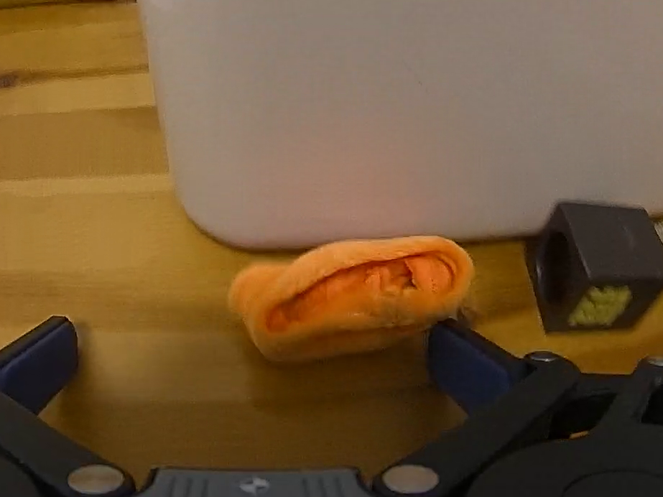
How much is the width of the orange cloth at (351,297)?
~0.032 meters
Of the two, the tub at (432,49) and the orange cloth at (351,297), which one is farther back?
The orange cloth
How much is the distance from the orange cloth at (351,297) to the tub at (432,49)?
~0.066 meters
